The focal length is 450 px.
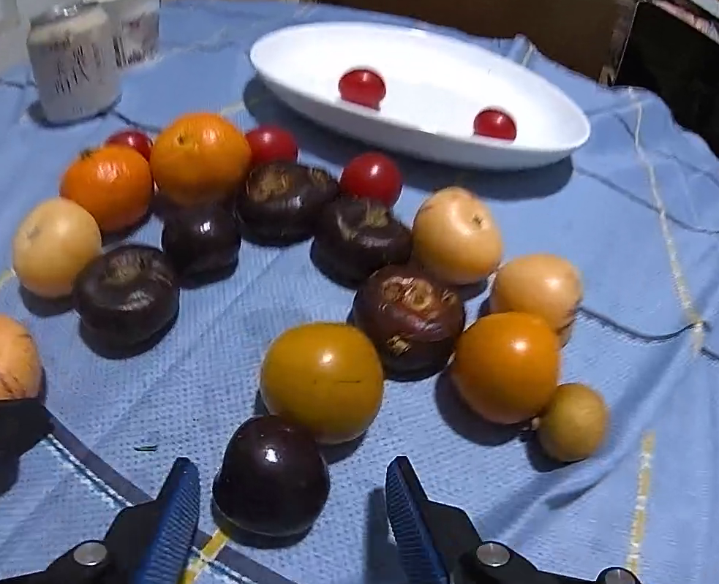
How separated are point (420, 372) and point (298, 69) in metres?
0.281

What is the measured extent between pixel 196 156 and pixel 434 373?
134mm

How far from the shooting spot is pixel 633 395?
0.162 m

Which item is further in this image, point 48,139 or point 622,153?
point 622,153

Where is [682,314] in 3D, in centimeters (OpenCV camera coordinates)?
(18.7, 0.5, 21.0)

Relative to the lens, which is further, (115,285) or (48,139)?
(48,139)

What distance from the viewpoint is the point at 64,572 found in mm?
55

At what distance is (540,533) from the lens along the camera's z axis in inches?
4.90

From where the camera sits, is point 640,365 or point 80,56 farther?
point 80,56

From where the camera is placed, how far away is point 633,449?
0.499 ft

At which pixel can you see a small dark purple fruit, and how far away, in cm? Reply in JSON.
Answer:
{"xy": [272, 476], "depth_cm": 10.1}

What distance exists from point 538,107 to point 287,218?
27.5 cm

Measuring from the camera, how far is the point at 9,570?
8.5 cm

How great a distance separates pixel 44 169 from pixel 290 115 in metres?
0.165

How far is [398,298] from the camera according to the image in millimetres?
159

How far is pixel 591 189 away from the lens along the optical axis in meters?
0.295

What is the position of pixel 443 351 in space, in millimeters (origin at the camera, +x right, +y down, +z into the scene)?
(30, 20, 155)

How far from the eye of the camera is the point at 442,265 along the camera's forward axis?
18.2 centimetres
